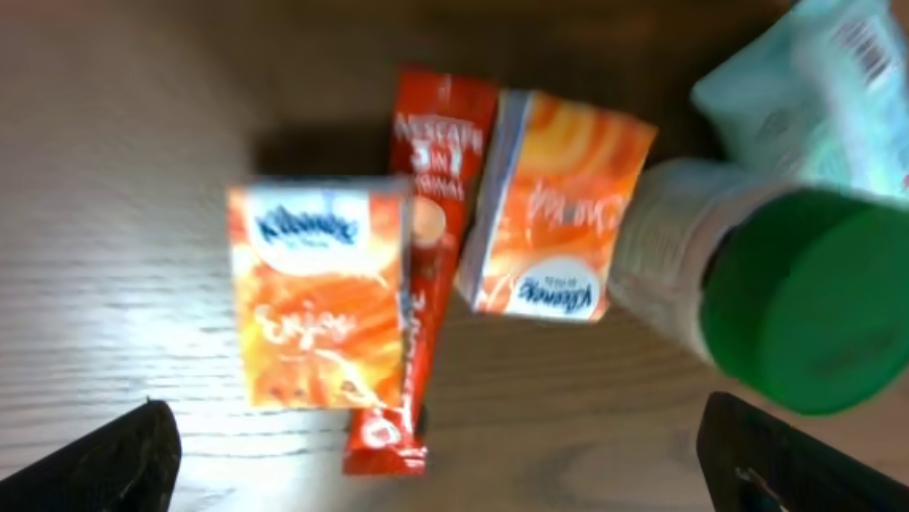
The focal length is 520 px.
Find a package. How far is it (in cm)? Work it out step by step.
Location: (318, 232)
Opposite edges: (235, 293), (406, 293)
Size in pixels = 406 − 235 = 171 px
Real size ≈ 4.8 cm
Depth = focal length × real size ÷ size in pixels = 520 × 4.8 ÷ 171 = 14.6 cm
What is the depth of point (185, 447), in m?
0.19
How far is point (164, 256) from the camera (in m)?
0.17
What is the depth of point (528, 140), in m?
0.16
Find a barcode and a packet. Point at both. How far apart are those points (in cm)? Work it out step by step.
Barcode: at (858, 37), depth ≈ 19.3 cm
Packet: at (569, 148), depth ≈ 16.5 cm
Gap in the image plane ≈ 12.7 cm
Depth gap = 19.3 − 16.5 = 2.8 cm
Straight-line distance = √(gap in the image plane² + depth gap²) = √(12.7² + 2.8²) = 13.0 cm
